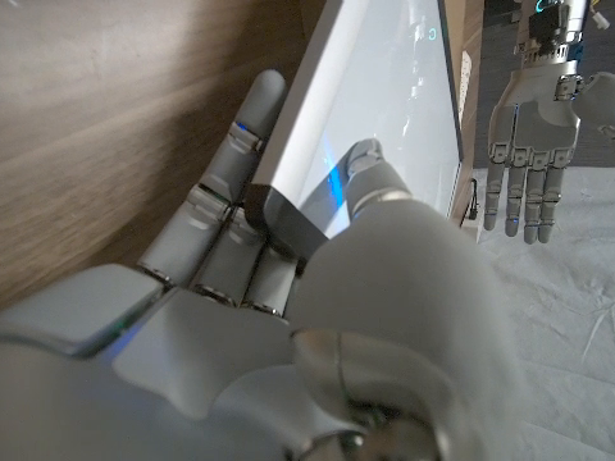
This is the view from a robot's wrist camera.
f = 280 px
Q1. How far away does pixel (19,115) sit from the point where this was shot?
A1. It's roughly 0.098 m from the lens.

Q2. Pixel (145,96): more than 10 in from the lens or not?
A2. no

